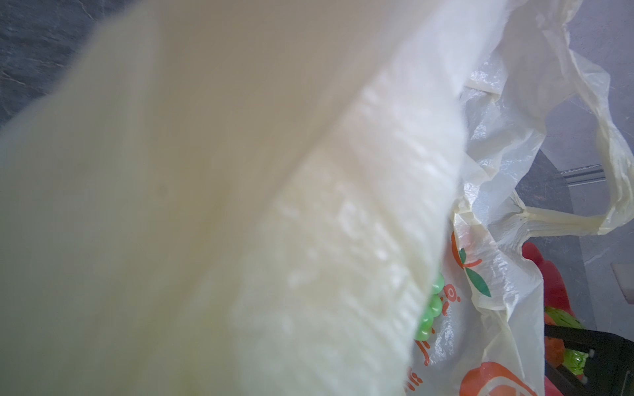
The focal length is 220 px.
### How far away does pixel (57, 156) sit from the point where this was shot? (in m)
About 0.12 metres from the camera.

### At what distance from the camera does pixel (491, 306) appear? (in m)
It's 0.18 metres away.

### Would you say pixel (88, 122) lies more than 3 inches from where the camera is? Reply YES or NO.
YES

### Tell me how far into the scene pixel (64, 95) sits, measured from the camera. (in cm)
Estimated at 13 centimetres.

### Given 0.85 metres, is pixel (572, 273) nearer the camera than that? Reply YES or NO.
YES

